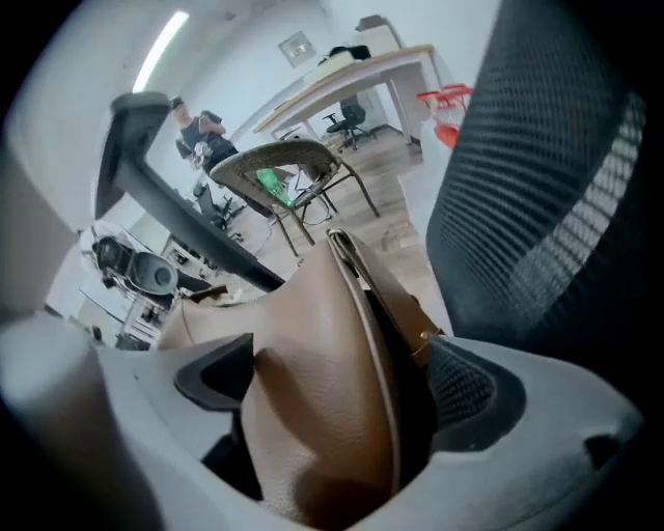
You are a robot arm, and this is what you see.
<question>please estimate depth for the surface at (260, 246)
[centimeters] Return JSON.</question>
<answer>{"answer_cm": 157.9}</answer>
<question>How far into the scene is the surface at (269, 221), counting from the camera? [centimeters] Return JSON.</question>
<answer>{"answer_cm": 182.1}</answer>
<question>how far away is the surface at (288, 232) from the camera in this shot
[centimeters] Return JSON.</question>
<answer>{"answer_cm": 140.1}</answer>
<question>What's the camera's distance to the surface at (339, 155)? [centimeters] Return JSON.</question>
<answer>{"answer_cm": 229.2}</answer>
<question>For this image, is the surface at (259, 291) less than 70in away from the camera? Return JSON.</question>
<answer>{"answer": true}</answer>
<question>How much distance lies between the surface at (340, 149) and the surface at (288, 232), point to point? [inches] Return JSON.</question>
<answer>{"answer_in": 82.3}</answer>
